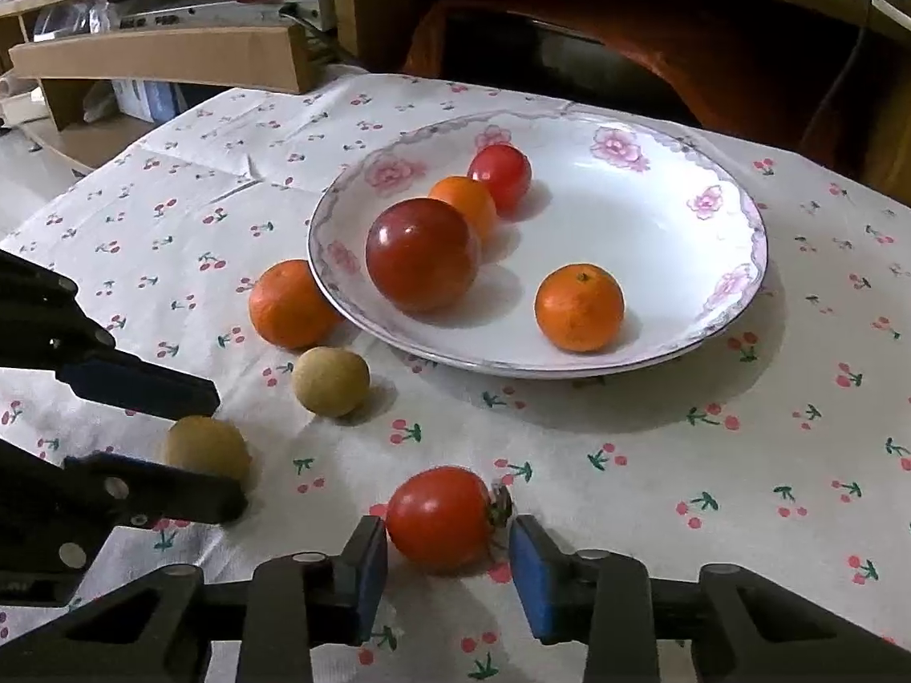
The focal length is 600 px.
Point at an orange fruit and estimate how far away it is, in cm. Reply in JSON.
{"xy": [289, 309], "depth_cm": 21.8}
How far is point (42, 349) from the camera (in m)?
0.157
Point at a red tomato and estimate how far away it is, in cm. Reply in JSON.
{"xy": [503, 168], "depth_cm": 25.5}
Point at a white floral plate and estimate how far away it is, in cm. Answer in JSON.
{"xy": [623, 197], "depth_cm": 26.8}
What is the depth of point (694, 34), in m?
0.352
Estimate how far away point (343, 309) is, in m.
0.194
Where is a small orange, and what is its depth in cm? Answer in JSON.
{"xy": [578, 298], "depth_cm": 19.4}
